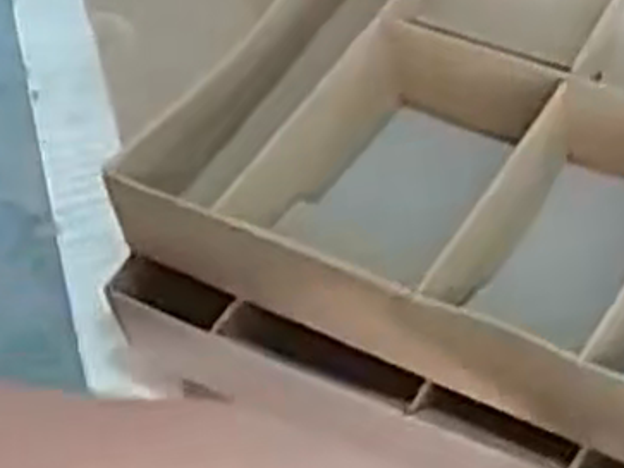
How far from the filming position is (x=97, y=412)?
11.89 inches

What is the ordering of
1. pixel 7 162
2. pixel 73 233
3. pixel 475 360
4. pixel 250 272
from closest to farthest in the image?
pixel 475 360
pixel 250 272
pixel 73 233
pixel 7 162

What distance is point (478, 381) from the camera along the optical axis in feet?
1.21

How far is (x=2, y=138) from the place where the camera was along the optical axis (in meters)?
1.63

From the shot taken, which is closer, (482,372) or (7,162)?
(482,372)

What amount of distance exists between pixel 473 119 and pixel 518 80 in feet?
0.09

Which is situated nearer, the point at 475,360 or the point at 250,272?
the point at 475,360

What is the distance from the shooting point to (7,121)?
166.2cm

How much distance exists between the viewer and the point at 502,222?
0.39m

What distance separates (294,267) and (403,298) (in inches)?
1.54

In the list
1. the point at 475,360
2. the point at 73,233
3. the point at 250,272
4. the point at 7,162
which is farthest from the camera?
the point at 7,162

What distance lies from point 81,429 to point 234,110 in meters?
0.17

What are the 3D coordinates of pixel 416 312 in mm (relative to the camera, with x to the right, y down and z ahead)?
(30, 22, 362)

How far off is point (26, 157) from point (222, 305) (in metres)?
1.24

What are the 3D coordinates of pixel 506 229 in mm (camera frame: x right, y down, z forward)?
(61, -1, 396)

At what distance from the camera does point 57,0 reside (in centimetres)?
59.9

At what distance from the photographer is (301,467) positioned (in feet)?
0.89

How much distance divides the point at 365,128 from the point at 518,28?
0.220 ft

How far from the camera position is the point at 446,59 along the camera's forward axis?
0.42 metres

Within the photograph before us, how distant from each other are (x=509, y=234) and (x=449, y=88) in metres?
0.06

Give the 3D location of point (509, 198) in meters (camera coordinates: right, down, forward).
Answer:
(0.062, -0.011, 0.392)

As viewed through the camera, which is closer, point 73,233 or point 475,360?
point 475,360

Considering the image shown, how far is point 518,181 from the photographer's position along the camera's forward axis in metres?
0.39
